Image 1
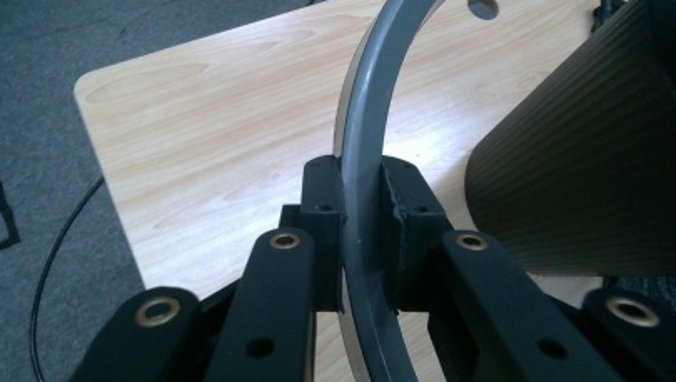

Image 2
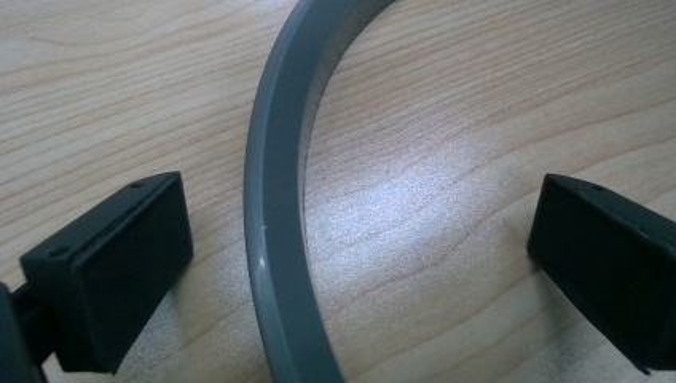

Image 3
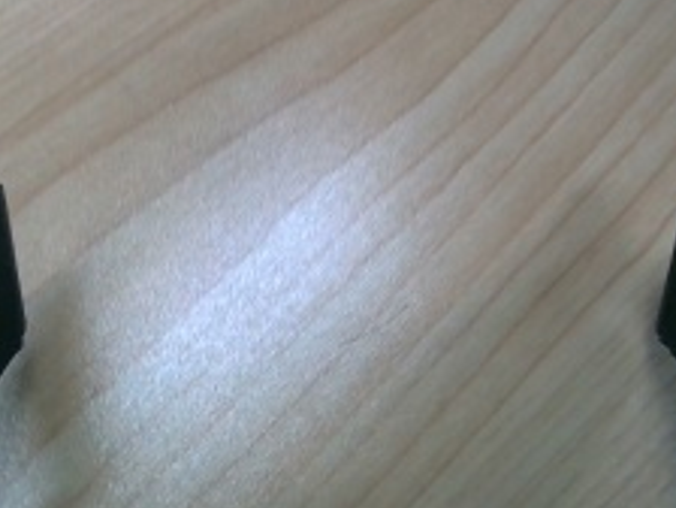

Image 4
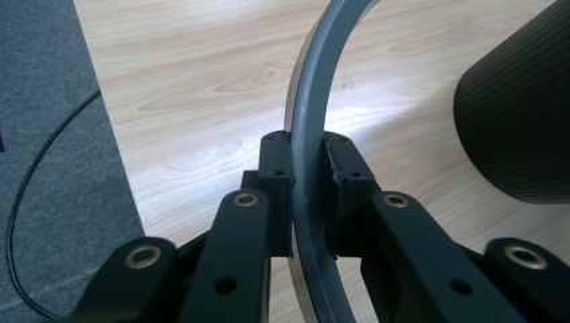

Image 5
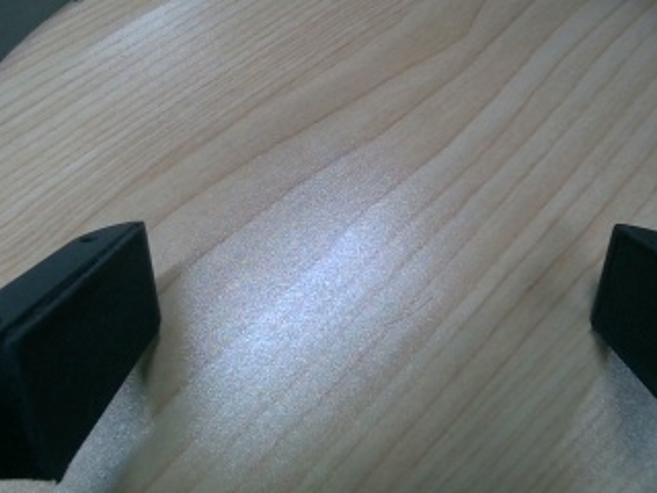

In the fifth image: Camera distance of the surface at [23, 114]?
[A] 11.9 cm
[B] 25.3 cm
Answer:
[A]
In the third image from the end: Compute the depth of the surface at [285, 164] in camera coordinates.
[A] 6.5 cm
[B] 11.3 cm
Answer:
[B]
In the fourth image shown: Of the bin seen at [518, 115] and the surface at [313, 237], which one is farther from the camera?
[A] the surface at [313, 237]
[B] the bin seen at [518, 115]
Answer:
[B]
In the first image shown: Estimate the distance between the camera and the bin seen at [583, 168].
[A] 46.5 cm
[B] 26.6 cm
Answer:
[B]
